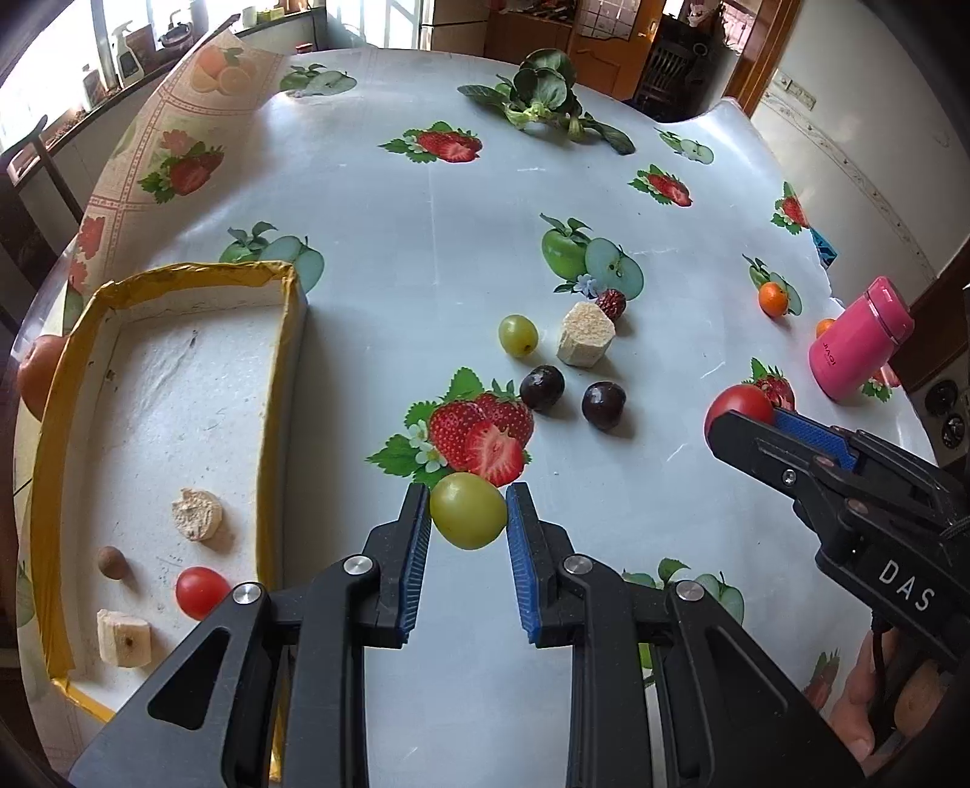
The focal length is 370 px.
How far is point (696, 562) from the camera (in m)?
0.182
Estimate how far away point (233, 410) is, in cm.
19.8
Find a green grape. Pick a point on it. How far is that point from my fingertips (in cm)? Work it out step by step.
Where the fingertips would meet: at (465, 495), depth ~ 13.1 cm
Green grape: at (516, 332), depth ~ 22.3 cm
Forward = object depth - fingertip depth = 22.3 - 13.1 = 9.2 cm
Right of the fingertips ~ 3.1 cm
Down from the fingertips ~ -7.4 cm
Distance = sqrt(forward**2 + right**2 + down**2) = sqrt(9.2**2 + 3.1**2 + (-7.4)**2) = 12.2 cm
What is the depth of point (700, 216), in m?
0.328
